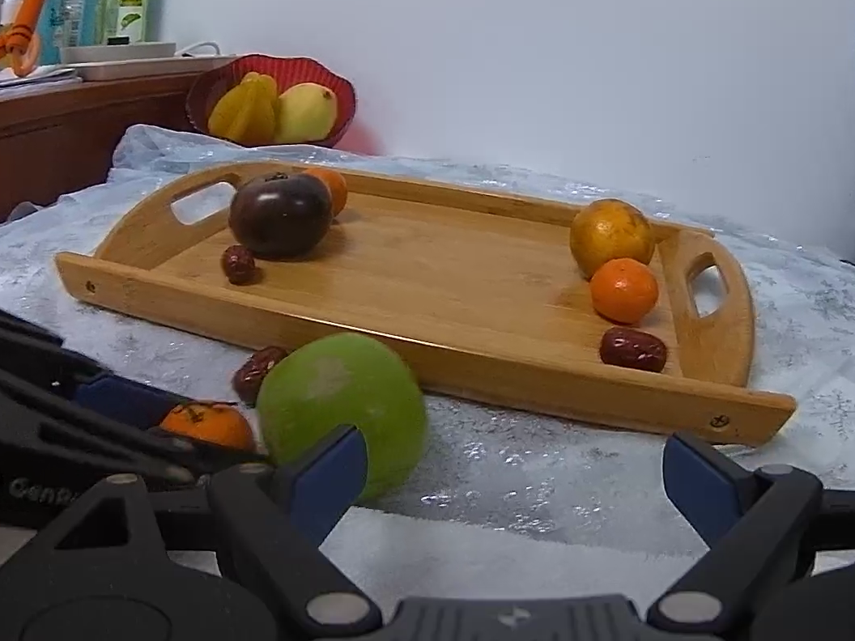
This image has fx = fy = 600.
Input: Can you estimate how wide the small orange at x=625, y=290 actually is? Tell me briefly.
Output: About 3.5 centimeters across.
